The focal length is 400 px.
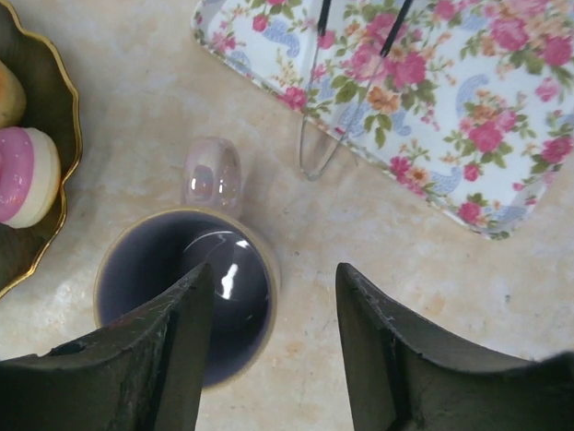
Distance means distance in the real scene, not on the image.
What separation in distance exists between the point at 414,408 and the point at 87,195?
308 mm

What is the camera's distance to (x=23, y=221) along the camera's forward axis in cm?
26.5

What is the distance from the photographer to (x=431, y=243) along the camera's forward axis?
1.011 ft

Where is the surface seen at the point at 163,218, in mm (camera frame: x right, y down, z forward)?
(-58, 1, 188)

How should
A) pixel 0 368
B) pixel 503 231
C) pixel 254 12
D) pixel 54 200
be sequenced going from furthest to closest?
pixel 254 12, pixel 503 231, pixel 54 200, pixel 0 368

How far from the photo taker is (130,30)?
31.9 cm

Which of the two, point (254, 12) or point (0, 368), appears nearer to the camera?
point (0, 368)

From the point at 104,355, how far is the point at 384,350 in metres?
0.051

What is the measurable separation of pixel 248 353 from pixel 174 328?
0.107 metres

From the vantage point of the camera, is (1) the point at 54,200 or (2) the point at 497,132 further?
(2) the point at 497,132

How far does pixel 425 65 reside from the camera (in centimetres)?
31.4

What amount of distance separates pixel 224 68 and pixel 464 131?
19.6cm

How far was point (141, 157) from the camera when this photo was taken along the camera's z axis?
312 millimetres

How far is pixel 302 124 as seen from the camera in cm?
31.3

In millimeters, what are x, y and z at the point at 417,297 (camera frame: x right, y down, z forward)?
(100, 63, 305)

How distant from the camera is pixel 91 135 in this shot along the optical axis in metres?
0.313

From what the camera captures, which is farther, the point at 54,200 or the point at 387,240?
the point at 387,240

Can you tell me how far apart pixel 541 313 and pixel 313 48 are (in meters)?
0.271

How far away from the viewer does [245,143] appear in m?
0.313

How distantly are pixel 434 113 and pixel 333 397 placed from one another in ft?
0.761

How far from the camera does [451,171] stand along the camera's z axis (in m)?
0.309

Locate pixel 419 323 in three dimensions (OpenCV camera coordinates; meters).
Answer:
(0.030, 0.025, 0.090)

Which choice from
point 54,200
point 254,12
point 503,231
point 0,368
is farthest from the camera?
point 254,12
